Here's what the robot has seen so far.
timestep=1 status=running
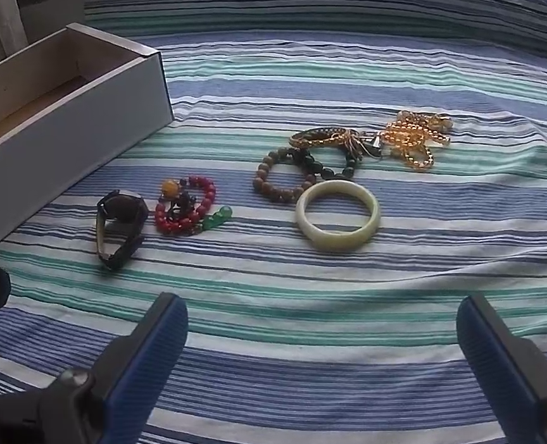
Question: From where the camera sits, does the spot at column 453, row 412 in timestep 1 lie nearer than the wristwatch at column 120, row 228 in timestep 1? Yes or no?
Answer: Yes.

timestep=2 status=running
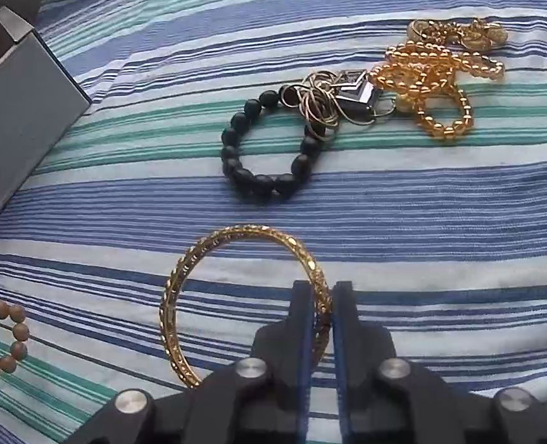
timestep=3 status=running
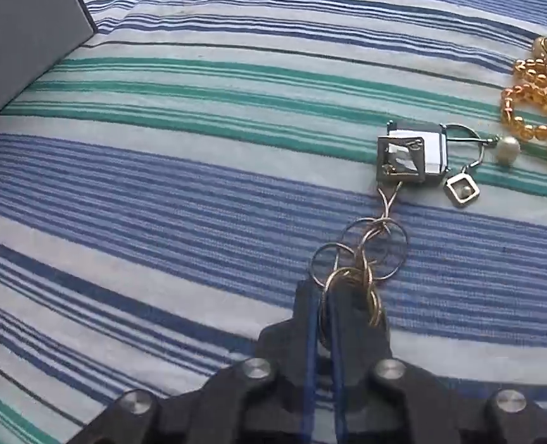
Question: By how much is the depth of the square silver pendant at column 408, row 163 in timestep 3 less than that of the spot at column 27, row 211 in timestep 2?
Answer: 14.7 centimeters.

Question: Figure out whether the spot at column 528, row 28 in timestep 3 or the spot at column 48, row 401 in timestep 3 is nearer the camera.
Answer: The spot at column 48, row 401 in timestep 3.

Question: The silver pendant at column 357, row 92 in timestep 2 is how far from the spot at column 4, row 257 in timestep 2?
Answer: 31.5 centimeters.

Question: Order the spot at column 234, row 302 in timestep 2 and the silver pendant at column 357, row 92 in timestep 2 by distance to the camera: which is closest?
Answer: The spot at column 234, row 302 in timestep 2.

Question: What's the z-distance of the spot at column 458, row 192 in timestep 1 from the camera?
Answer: 36.6 centimeters.

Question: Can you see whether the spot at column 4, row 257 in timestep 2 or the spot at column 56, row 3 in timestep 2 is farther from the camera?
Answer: The spot at column 56, row 3 in timestep 2.

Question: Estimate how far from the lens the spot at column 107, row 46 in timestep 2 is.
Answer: 38.9 centimeters.

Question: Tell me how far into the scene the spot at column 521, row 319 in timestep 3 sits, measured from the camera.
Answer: 12.2 centimeters.

